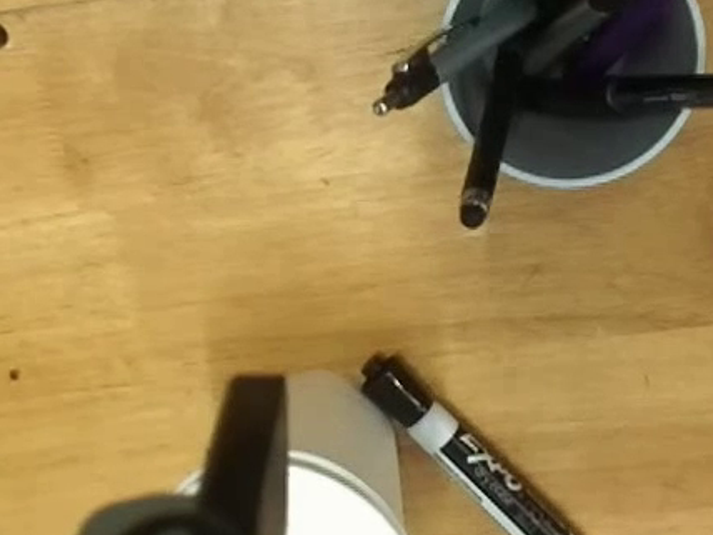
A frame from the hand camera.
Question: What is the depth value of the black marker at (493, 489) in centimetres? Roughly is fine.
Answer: 47 cm

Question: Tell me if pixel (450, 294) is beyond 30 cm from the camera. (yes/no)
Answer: Yes

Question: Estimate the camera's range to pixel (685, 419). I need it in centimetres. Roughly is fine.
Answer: 47 cm

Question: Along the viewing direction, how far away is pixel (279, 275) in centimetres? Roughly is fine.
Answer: 47 cm

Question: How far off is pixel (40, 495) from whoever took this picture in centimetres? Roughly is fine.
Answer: 51 cm

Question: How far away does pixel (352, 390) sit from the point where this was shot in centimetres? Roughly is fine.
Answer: 48 cm

